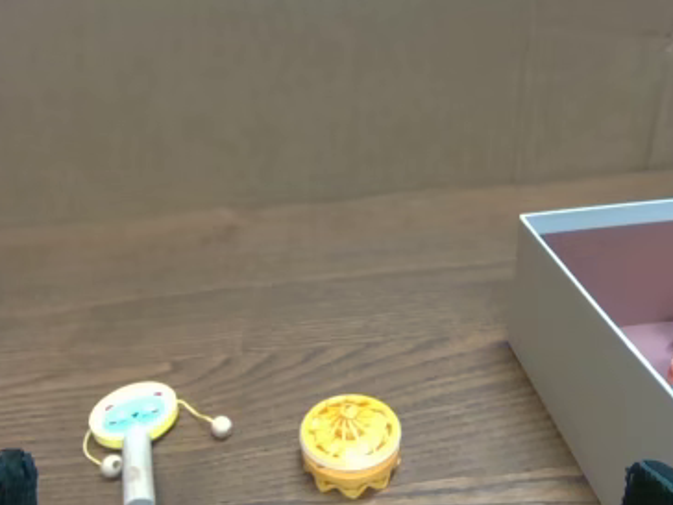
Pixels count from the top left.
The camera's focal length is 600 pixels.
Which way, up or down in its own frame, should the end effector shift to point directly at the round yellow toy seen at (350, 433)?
Down.
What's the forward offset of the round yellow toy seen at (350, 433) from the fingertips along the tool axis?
~166 mm.
